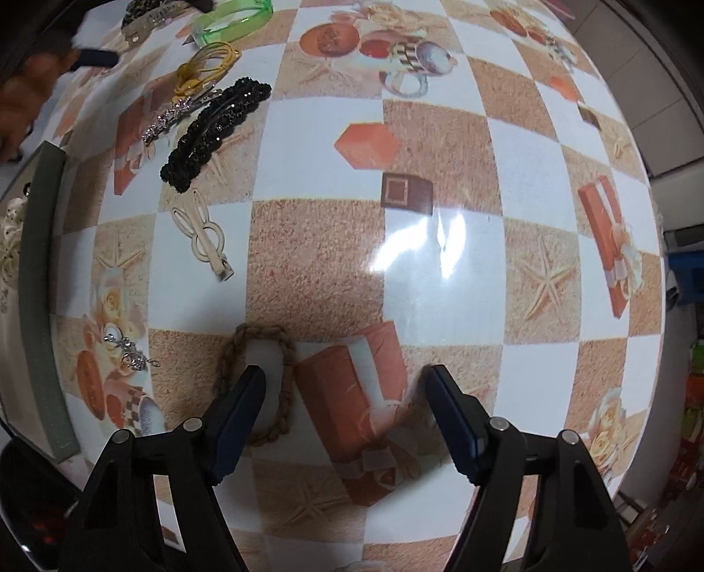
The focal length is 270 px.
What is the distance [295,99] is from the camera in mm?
122

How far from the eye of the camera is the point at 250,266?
0.401ft

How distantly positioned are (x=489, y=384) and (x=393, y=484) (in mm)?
74

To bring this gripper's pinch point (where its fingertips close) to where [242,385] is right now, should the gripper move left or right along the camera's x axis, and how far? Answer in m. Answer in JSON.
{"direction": "left", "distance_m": 0.040}

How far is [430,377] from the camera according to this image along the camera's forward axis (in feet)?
0.366

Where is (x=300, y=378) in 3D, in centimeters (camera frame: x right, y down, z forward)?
(-2.1, 3.6, 12.2)

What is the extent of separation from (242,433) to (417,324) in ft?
0.286

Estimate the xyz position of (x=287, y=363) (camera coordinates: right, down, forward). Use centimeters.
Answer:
(-2.7, 2.9, 12.2)

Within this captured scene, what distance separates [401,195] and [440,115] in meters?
0.061

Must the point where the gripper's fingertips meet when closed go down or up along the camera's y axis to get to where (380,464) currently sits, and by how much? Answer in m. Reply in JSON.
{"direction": "down", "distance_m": 0.049}

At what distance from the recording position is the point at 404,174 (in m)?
0.121

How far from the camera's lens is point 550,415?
0.387 ft

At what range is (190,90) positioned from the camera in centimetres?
11.8

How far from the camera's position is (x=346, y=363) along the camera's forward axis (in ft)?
0.398

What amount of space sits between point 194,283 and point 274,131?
0.091m

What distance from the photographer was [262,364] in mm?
122

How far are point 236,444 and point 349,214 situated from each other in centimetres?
10.6

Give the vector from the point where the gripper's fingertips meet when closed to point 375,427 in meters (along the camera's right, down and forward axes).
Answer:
(0.014, 0.025, -0.008)

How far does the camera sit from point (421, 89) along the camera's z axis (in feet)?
0.394

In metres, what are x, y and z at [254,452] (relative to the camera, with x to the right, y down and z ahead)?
(-0.048, 0.080, 0.122)

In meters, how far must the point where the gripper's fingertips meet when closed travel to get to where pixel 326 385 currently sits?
0.013

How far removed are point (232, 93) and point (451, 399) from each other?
0.629 feet
